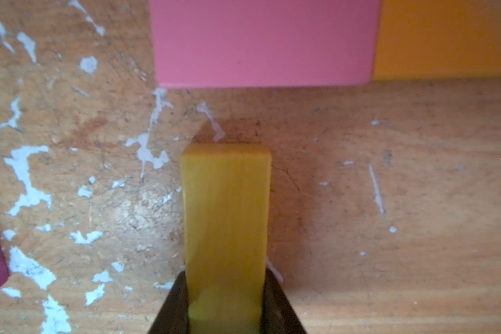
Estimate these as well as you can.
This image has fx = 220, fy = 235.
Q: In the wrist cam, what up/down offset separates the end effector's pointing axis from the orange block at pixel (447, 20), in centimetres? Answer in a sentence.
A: Move 9.2 cm up.
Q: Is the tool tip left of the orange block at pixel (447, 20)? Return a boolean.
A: true
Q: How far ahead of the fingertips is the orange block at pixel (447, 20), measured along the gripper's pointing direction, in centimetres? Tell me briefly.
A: 0.5 cm.
